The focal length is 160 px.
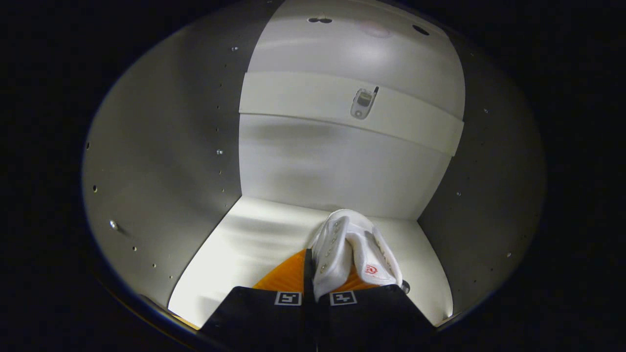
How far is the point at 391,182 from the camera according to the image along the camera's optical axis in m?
0.232

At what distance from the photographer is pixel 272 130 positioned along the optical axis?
204 millimetres

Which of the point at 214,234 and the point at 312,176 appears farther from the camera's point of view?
the point at 312,176

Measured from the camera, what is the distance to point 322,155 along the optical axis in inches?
8.62

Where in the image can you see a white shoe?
[354, 249]

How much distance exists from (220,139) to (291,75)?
0.131 meters

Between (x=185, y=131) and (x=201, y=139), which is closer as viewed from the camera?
(x=185, y=131)

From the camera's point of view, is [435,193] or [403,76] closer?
[403,76]

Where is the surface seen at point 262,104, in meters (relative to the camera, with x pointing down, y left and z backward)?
(-0.121, 0.074, -0.184)

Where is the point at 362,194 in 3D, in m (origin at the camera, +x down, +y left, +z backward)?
(0.022, -0.073, -0.247)

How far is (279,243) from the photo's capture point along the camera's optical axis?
18.5 centimetres

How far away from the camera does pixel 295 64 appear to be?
15.4 cm

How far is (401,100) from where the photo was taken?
0.167 m

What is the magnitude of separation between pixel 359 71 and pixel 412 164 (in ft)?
0.561

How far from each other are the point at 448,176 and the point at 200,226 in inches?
14.71

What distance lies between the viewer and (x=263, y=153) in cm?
22.3

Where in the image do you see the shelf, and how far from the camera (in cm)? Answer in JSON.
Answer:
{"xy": [254, 239], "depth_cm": 18.3}

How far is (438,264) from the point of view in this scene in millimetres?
159

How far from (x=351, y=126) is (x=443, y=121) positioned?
0.150m
